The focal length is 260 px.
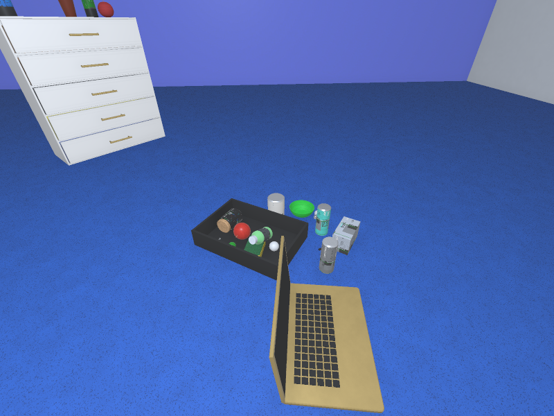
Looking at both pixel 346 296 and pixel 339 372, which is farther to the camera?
pixel 346 296

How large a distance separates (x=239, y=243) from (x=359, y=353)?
0.57 m

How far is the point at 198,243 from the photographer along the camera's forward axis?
1.04m

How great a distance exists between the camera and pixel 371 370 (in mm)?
668

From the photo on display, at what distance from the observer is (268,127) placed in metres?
2.25

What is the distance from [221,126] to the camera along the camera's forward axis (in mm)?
2262

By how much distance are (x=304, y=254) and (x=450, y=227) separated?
26.49 inches

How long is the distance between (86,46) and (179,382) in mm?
1792

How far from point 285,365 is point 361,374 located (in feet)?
0.63

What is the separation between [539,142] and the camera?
6.429 feet

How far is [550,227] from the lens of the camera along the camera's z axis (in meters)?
1.15

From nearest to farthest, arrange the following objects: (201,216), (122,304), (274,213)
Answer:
(122,304) < (274,213) < (201,216)

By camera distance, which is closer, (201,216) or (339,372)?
(339,372)

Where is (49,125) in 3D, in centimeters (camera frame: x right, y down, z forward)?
(-129.7, -47.2, 150.7)

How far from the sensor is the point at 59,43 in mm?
1406

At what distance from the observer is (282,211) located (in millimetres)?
1166

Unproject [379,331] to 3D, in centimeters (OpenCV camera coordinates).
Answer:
(29.5, 35.7, 76.4)

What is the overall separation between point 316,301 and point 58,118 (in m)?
1.74

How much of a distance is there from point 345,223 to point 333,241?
19.4 cm

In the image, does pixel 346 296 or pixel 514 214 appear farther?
pixel 514 214

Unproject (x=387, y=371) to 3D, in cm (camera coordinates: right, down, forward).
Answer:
(28.3, 41.8, 67.8)

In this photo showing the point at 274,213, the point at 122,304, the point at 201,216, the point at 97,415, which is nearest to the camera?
the point at 97,415

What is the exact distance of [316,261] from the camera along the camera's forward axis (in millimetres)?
987
